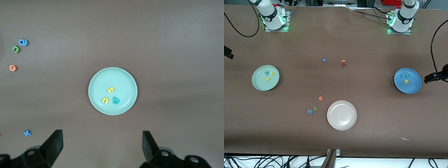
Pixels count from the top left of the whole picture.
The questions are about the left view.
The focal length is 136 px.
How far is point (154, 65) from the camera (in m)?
0.548
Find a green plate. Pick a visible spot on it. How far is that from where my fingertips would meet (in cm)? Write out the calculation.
Where the fingertips would meet: pixel (103, 133), depth: about 16.4 cm
Green plate: pixel (96, 94), depth: about 56.7 cm
Forward = object depth - fingertip depth = 56.7 - 16.4 = 40.3 cm
Right of the fingertips: about -5.8 cm
Down from the fingertips: about -1.8 cm
Straight-line distance = sqrt(forward^2 + right^2 + down^2) = sqrt(40.3^2 + (-5.8)^2 + (-1.8)^2) = 40.8 cm
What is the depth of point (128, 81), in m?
0.554
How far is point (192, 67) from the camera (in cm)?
54.6
